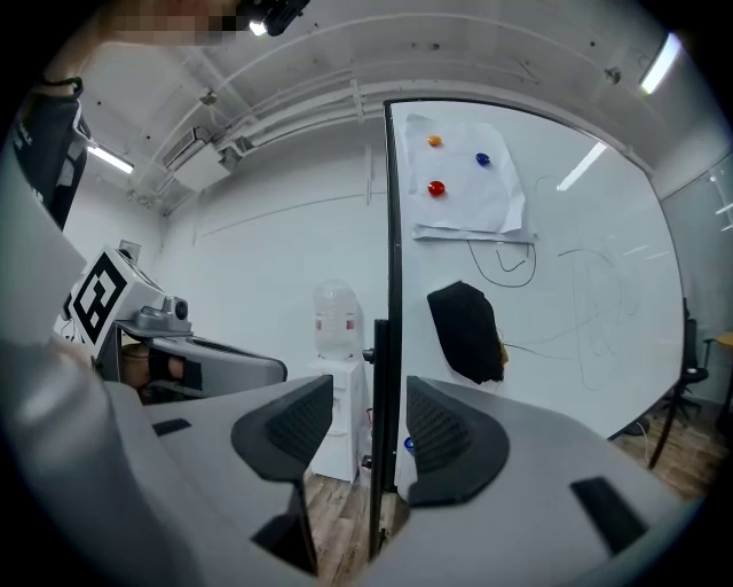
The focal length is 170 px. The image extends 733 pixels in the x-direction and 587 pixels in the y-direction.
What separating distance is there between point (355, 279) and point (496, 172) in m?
1.065

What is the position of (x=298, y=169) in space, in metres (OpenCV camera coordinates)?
(-0.755, -1.316, 1.550)

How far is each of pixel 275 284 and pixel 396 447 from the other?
1.456m

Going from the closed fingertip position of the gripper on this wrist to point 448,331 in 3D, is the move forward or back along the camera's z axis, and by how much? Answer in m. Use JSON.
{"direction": "forward", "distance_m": 0.090}

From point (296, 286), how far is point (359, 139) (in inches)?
64.23

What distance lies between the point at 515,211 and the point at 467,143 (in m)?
0.185

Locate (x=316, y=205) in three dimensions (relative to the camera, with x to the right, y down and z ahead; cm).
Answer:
(-46.7, -77.1, 142.0)

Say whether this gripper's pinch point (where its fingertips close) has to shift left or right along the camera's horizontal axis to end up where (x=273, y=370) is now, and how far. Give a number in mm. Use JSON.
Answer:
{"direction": "left", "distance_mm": 69}

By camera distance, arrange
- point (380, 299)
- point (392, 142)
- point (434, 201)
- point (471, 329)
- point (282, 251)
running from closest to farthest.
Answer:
1. point (471, 329)
2. point (434, 201)
3. point (392, 142)
4. point (380, 299)
5. point (282, 251)

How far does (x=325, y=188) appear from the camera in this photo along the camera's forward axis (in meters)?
1.435

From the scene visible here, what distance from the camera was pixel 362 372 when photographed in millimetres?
1093

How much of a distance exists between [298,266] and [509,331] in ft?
4.623

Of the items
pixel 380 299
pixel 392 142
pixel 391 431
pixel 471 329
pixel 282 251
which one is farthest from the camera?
pixel 282 251

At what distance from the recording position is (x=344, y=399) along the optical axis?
89.9cm

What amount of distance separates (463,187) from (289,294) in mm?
1361

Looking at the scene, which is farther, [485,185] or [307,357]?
[307,357]

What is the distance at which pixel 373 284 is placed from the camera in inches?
47.79

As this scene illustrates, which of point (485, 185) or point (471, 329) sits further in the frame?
point (485, 185)

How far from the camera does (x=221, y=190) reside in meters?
1.804

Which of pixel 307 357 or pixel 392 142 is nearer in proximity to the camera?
pixel 392 142

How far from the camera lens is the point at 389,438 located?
22.5 cm

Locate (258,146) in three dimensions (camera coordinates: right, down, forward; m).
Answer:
(-1.164, -1.535, 1.310)

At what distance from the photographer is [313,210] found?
1.419 m

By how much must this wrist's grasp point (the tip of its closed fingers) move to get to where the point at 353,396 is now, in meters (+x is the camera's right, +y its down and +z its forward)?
(-0.085, 0.559, 0.820)

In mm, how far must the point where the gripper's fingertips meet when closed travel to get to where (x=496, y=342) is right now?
174

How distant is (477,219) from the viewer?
9.51 inches

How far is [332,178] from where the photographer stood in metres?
1.440
